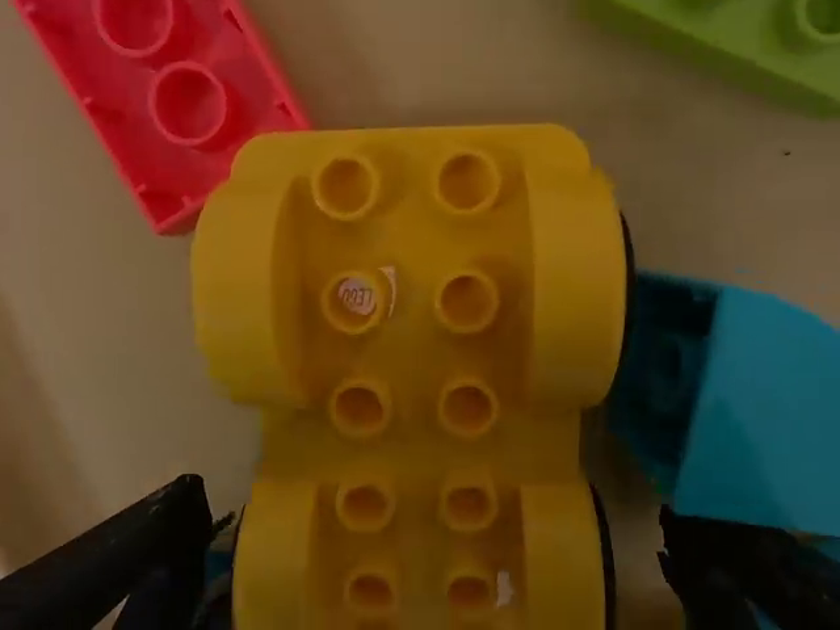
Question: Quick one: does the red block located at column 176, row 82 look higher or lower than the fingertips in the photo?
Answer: The red block located at column 176, row 82 is higher in the photo.

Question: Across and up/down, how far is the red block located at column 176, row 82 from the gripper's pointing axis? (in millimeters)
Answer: Shift 44mm left and 71mm up.

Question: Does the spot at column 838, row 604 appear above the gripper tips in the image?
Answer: No.

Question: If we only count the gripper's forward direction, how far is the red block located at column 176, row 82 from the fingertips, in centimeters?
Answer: 2.7cm or so.

